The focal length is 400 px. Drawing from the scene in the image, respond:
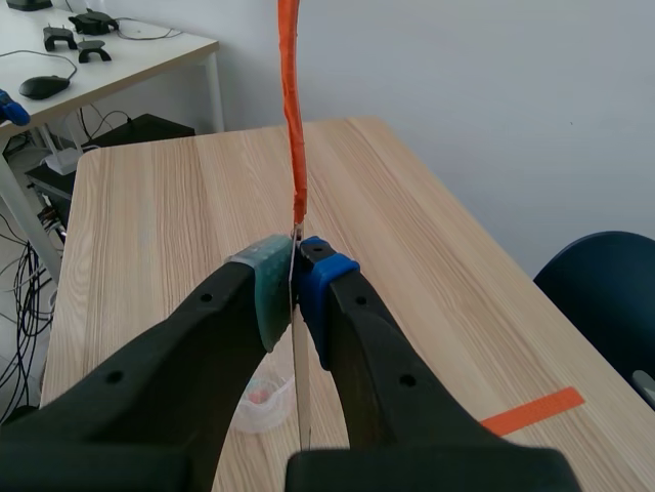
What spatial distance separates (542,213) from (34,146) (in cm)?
233.6

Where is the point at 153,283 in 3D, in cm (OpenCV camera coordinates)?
(-23.5, 5.1, 51.7)

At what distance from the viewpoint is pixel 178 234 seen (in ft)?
1.920

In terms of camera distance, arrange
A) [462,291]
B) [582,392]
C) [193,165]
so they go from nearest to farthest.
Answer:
[582,392], [462,291], [193,165]

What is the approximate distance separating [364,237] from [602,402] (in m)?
0.347

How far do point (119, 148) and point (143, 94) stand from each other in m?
0.881

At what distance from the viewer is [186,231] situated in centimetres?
59.0

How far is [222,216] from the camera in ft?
2.023

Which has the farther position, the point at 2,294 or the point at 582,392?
the point at 2,294

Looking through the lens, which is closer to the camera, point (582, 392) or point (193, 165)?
point (582, 392)

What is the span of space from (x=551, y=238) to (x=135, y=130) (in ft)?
4.307

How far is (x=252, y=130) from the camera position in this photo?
2.662ft

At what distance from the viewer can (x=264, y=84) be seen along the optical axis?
1232 millimetres

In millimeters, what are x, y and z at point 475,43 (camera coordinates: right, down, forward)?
(310, -439, 869)

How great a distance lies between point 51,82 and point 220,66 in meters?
0.526

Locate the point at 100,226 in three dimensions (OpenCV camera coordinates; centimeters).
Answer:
(-34.6, -2.7, 58.9)

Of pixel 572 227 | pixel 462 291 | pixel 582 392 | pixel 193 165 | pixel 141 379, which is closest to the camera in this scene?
pixel 141 379

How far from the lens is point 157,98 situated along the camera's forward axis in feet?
4.789

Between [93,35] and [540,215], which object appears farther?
[93,35]

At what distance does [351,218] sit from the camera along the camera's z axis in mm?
625

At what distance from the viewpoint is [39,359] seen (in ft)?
3.912

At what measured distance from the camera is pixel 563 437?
1.299 feet

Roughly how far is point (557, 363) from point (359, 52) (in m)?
0.860
